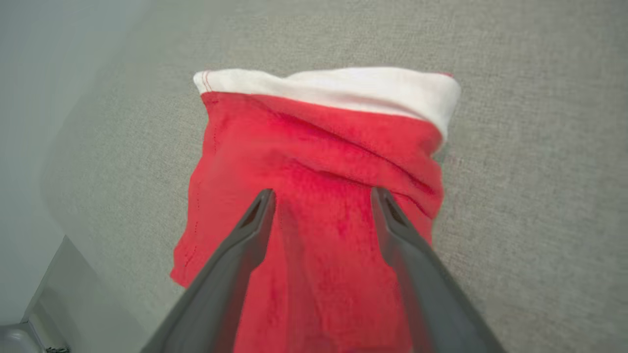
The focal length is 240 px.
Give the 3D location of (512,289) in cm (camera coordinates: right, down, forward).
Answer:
(9.4, 5.4, 11.1)

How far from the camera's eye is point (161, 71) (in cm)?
29.8

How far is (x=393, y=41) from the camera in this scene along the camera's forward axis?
0.593 feet

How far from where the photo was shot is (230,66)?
244mm

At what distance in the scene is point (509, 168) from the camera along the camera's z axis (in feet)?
0.415

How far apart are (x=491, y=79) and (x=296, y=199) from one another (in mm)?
139

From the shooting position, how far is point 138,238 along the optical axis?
23.0cm

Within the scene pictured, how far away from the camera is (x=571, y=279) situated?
4.09 inches

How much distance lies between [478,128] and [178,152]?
0.244 meters

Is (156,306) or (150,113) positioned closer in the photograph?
(156,306)

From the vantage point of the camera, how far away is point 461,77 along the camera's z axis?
15.3 cm

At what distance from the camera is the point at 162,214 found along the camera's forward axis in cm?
22.0

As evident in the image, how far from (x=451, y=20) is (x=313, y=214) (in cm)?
17.1

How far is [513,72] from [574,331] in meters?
0.138

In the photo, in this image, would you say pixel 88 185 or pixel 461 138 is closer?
pixel 461 138

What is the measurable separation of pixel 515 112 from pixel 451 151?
42 millimetres

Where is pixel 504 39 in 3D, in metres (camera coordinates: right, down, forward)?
(0.123, -0.088, 0.152)

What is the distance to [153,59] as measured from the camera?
318mm

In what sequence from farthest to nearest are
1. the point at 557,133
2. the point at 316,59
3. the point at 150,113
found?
1. the point at 150,113
2. the point at 316,59
3. the point at 557,133

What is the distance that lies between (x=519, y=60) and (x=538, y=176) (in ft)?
0.246

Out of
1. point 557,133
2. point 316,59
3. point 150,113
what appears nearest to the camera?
point 557,133

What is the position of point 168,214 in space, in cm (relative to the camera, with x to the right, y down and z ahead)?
(-13.1, 3.5, 21.7)

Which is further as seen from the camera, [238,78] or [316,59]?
[316,59]
